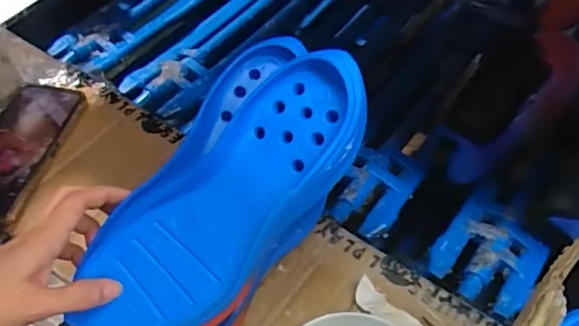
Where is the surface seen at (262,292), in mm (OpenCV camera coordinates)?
(-22, 109, 466)

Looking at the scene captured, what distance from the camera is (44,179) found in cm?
54.6

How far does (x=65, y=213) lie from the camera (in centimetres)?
38.4

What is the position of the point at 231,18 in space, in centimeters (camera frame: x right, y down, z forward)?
(-8.1, -20.3, 78.4)

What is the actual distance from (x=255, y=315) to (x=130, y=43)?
1.520 feet

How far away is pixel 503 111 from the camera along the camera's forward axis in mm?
533

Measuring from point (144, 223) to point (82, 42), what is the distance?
0.43 m

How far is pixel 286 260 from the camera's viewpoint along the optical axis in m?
0.48

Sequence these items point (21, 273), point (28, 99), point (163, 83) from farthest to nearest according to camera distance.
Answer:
point (163, 83)
point (28, 99)
point (21, 273)

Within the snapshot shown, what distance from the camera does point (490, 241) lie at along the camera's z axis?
20.55 inches

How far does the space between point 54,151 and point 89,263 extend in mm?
205

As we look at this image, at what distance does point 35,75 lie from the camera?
2.175 feet

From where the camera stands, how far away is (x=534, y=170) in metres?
0.54

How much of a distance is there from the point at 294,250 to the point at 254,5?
17.11 inches

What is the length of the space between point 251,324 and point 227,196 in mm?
124

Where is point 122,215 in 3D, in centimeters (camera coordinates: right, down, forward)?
(-12.3, 3.9, 40.9)

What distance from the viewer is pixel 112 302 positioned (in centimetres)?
38.6

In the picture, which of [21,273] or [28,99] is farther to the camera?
[28,99]

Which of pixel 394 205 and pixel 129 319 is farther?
pixel 394 205

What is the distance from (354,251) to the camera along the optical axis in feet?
1.58

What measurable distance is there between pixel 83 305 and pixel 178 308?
0.203 ft

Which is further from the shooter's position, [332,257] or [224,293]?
[332,257]

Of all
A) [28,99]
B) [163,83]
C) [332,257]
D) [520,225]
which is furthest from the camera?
[163,83]
